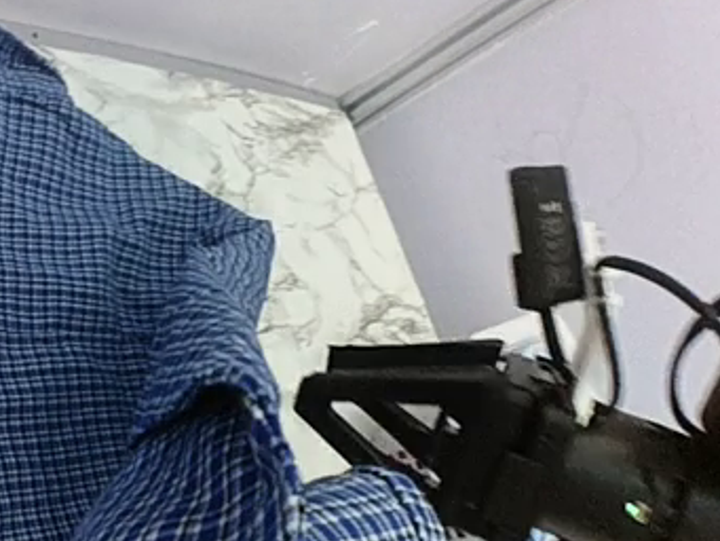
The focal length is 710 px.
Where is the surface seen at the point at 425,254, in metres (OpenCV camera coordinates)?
(0.068, -0.017, 0.740)

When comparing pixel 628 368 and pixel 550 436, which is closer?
pixel 550 436

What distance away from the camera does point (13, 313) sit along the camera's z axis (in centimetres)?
32.2

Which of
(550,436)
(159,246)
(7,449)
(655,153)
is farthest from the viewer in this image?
(655,153)

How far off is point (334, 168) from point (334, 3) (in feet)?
0.50

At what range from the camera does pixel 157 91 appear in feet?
1.62

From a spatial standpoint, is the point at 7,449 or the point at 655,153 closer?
the point at 7,449

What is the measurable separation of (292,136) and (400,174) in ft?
0.58

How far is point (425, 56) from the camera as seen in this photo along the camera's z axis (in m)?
0.71

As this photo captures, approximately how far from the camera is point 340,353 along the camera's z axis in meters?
0.31

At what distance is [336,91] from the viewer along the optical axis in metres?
0.72

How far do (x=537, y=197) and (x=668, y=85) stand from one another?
0.44m

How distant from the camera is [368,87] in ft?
2.41

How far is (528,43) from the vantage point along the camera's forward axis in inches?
26.50

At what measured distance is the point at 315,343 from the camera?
1.684ft

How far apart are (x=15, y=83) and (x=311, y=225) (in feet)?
0.89

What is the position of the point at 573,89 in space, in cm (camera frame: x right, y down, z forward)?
(20.7, -17.3, 65.2)

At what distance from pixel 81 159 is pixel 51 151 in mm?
22

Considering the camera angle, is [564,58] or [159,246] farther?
[564,58]

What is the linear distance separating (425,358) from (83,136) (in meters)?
0.24

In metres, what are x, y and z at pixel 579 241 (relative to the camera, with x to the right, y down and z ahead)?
(0.079, -0.011, 0.249)

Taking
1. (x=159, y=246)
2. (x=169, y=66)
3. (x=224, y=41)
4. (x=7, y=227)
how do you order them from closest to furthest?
(x=7, y=227) → (x=159, y=246) → (x=169, y=66) → (x=224, y=41)

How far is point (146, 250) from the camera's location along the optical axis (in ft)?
1.31
